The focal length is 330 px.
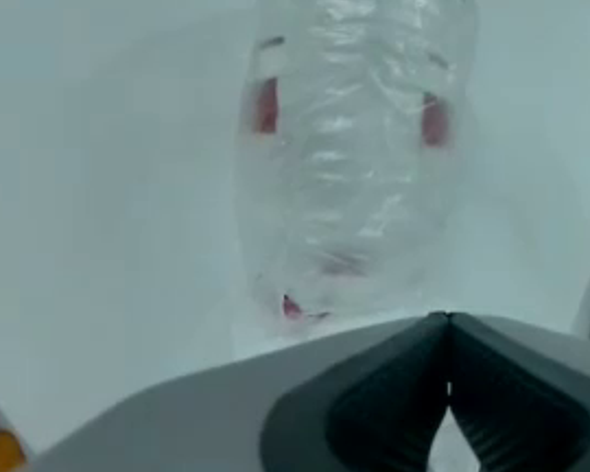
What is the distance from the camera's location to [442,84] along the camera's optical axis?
0.996ft

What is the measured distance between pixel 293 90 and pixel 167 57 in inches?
11.21

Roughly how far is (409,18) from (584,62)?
79.1 cm

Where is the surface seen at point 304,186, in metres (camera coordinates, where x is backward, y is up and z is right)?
(-0.320, 0.046, 0.008)

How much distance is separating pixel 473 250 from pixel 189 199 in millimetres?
569

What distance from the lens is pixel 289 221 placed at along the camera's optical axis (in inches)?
13.49

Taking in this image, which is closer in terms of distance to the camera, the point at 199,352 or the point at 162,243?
the point at 162,243

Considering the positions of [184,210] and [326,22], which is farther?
[184,210]

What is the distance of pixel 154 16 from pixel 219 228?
13.10 inches

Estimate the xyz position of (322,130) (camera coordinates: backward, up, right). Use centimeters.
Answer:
(-29.9, 9.6, 2.1)

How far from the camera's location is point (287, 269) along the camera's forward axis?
36.8 centimetres

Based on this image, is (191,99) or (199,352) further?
(199,352)

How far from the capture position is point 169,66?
47.7cm

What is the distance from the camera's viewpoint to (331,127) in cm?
29.7

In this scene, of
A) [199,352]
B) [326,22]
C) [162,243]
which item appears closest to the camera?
[326,22]

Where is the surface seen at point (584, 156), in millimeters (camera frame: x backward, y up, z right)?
(-671, 197, 807)

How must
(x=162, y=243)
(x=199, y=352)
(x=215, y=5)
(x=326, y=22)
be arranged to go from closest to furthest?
(x=326, y=22), (x=215, y=5), (x=162, y=243), (x=199, y=352)

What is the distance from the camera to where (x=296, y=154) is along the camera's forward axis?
31.5 centimetres

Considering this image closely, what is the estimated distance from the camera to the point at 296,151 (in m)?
0.31

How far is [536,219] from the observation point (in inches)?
27.07

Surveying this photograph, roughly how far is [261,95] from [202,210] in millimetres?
258

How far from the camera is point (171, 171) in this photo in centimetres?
52.1

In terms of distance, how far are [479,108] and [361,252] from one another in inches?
18.73
